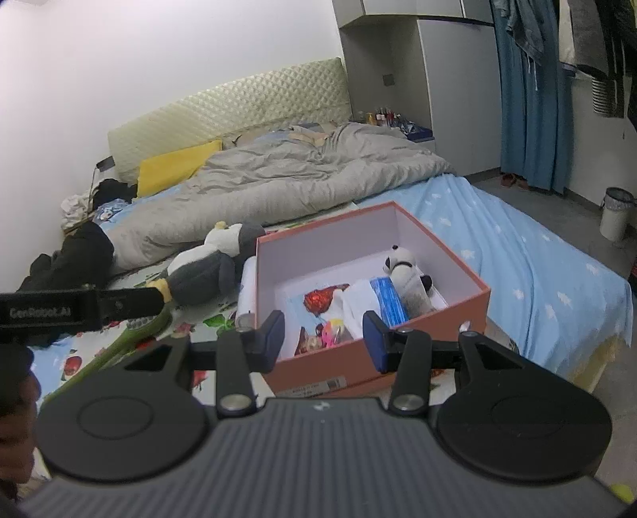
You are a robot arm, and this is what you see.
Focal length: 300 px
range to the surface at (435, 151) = 6.3 feet.
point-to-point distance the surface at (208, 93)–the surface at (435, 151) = 5.5 feet.
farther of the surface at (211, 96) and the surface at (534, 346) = The surface at (211, 96).
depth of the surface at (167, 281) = 1.8 feet.
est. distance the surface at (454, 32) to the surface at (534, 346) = 6.9 feet.
